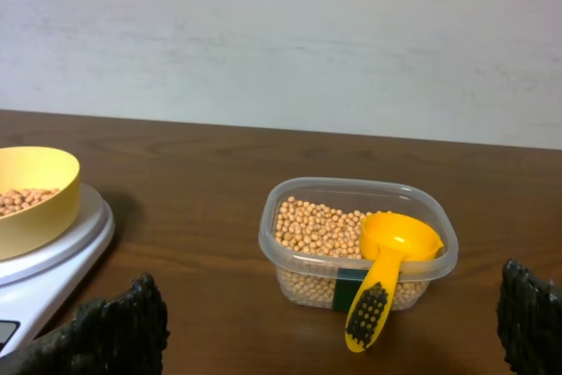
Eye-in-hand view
Is the yellow scoop on the left or right of the gripper as seen in the photo? Answer in JSON.
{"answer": "right"}

For alignment with the scale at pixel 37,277, is a rightward move of the end effector required? Answer in JSON.
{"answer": false}

What direction, left or right, puts the gripper in line with the bowl at pixel 28,167? Answer in JSON.
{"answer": "left"}

Work out how far the scale is from the camera's viewpoint. (in meters) Answer in JSON.
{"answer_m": 0.267}

